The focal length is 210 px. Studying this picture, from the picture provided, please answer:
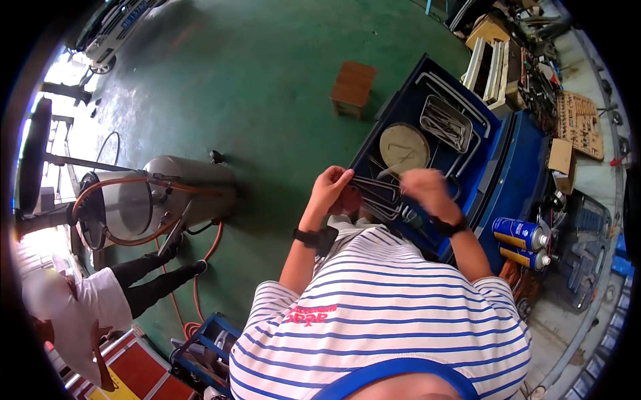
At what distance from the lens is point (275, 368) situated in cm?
15.5

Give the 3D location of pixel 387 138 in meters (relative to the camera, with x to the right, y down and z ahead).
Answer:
(0.188, -0.237, 0.589)

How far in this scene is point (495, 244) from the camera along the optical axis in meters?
0.44

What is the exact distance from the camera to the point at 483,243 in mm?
441

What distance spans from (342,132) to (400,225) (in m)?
0.87

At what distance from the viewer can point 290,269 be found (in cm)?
41.9

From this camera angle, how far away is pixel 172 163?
0.73 m

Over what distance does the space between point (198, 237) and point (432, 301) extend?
165.1 cm

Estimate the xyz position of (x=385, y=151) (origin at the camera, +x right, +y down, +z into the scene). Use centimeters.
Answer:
(17.7, -19.4, 59.2)

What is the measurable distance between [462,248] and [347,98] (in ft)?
3.16

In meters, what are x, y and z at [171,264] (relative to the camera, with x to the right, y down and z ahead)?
(-1.359, 0.435, 1.379)

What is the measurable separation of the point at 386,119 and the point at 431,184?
323 mm

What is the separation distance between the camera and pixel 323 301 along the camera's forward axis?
219mm

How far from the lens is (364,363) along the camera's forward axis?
144mm

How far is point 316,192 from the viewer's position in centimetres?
43.6

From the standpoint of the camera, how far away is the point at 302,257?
419 millimetres
